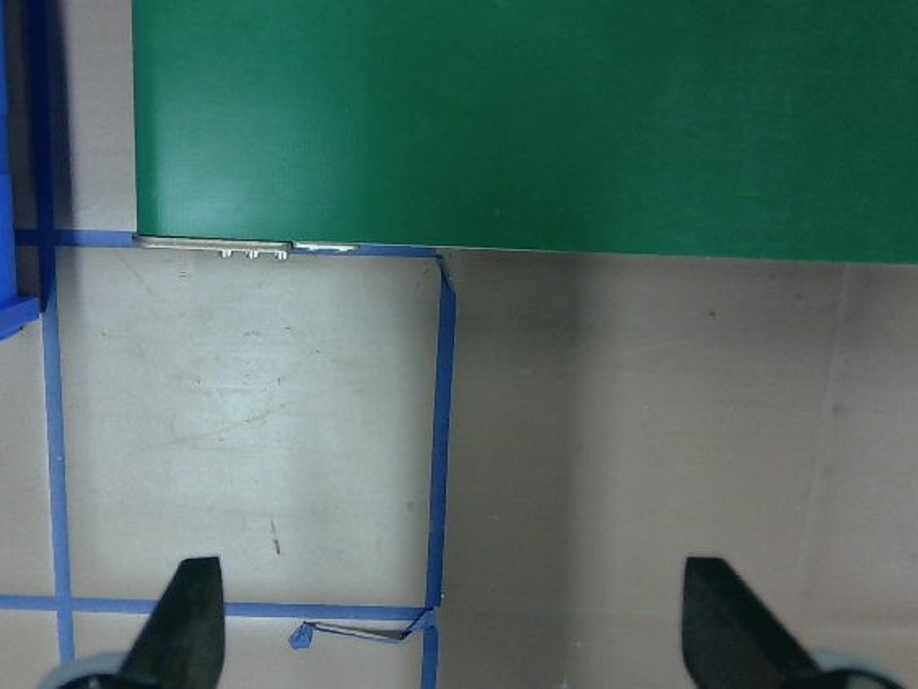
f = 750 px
Input: In the gripper's frame of reference, is the glossy green conveyor belt at (358, 85) up or down from the jaws' axis, and how much (centimetres)? Answer in JSON. Count down as positive.
Output: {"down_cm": -13.8}
Input: How far away along the pointing direction is the glossy green conveyor belt at (358, 85) from the gripper fingertips (centimetres)? Answer in JSON.
Output: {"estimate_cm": 22.7}
Input: For alignment with the glossy green conveyor belt at (358, 85), what lateral step should the arm take (centimetres)? Answer in JSON. Count right as positive.
Output: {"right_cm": -3.5}
